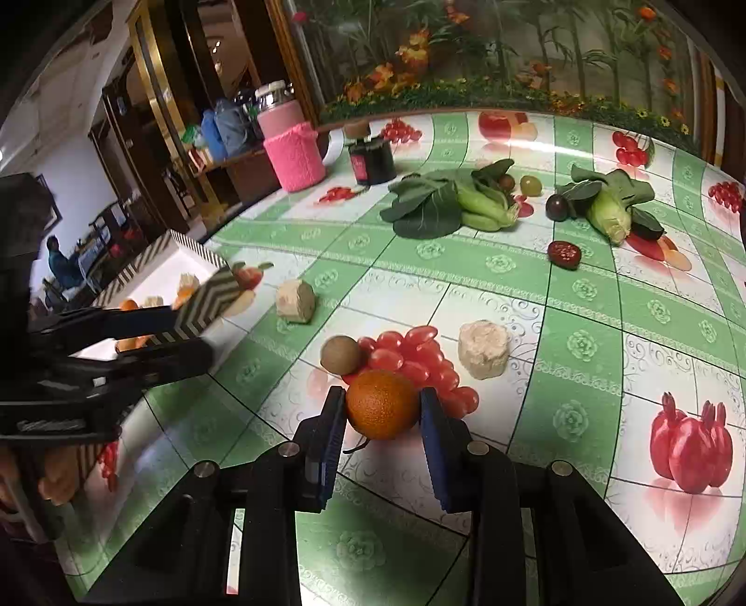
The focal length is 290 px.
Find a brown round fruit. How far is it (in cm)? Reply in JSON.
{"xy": [341, 355], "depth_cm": 15.2}
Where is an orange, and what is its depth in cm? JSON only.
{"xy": [383, 404], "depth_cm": 10.1}
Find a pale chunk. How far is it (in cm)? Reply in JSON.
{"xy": [483, 350], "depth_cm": 13.3}
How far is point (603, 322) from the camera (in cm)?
14.3
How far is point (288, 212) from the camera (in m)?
0.352
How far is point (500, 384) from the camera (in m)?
0.136
